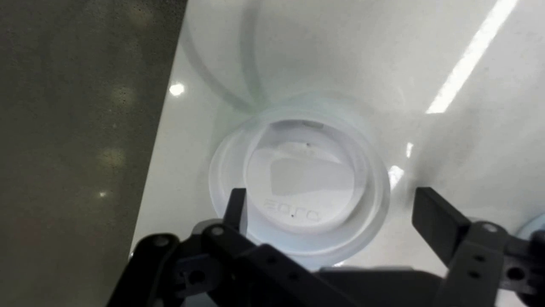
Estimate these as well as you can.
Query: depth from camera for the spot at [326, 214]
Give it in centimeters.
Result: 17.9
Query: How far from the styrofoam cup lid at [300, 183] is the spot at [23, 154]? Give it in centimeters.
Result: 167.4
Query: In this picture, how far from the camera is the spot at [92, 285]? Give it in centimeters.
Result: 166.9
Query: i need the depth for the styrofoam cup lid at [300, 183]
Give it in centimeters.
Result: 17.6
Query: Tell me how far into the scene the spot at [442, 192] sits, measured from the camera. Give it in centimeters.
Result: 16.4
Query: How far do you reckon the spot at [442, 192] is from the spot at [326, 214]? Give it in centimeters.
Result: 6.2
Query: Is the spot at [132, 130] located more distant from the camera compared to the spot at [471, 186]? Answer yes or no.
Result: Yes
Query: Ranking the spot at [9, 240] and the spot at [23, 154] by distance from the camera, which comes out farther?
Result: spot at [9, 240]
